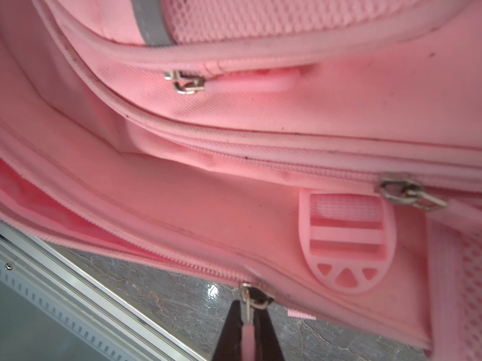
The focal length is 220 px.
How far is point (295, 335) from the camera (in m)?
0.218
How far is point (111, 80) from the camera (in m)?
0.096
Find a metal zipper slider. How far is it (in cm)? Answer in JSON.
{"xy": [194, 85], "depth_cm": 7.4}
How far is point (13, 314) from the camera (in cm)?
34.3
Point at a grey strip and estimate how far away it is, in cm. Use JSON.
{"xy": [157, 32], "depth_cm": 6.8}
